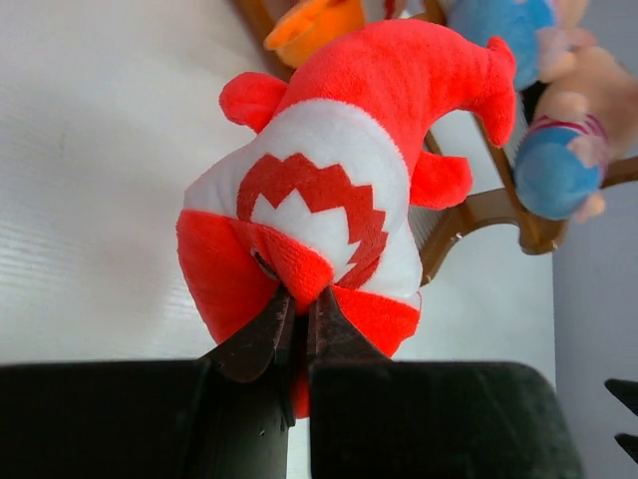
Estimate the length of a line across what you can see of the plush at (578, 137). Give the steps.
Real span ~ 15.3 cm
Endpoints: (542, 215), (615, 61)
Span in the image = sqrt((615 - 542)**2 + (215 - 61)**2) = 170 px
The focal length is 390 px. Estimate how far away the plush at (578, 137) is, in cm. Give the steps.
Depth = focal length * real span / span in the image = 390 * 15.3 / 170 = 35.1 cm
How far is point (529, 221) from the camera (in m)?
0.390
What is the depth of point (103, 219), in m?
0.280
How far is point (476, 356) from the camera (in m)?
0.586
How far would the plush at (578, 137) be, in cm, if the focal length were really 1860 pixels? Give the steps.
Depth = focal length * real span / span in the image = 1860 * 15.3 / 170 = 167.4 cm
